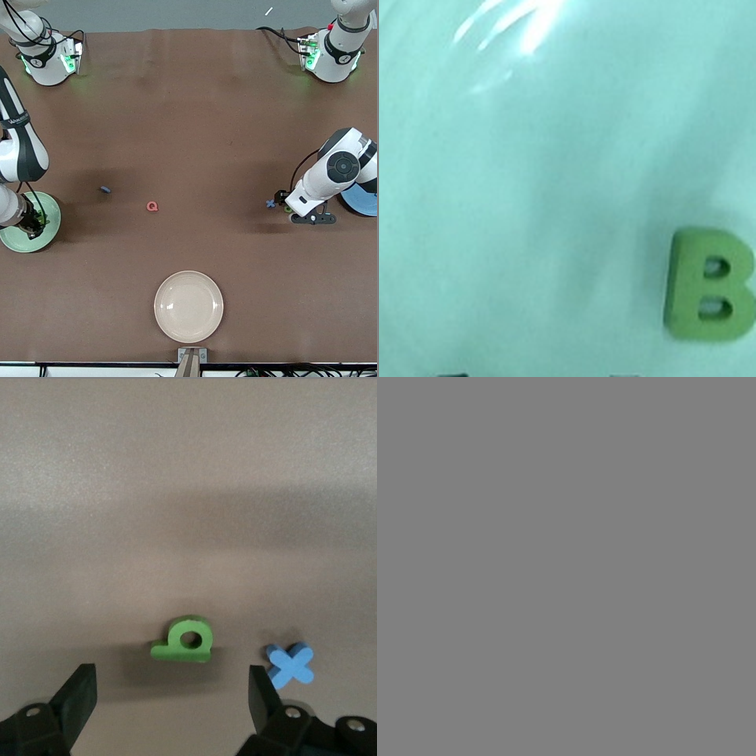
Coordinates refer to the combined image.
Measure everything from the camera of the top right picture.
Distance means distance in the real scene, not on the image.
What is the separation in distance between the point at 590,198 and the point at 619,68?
37 millimetres

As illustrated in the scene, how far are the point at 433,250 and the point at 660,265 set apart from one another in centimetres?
6.4

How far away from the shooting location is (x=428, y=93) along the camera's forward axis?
7.93 inches

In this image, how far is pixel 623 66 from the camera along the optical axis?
0.20 m

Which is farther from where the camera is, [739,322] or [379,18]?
[739,322]

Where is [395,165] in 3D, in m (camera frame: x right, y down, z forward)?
(-0.046, -0.007, 0.203)

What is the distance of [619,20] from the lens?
0.664 ft

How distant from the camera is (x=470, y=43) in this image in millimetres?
200

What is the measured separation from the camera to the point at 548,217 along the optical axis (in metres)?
0.21

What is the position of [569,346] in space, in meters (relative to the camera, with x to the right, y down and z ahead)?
(0.001, 0.045, 0.217)

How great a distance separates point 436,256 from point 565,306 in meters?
0.04

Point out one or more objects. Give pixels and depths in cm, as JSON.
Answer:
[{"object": "mint green plate", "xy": [544, 6], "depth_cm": 20.0}]

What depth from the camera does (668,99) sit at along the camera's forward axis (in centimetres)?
20.7

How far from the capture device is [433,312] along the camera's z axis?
21.1cm

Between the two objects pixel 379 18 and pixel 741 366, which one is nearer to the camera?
pixel 379 18

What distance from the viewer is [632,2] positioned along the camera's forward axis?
7.94 inches
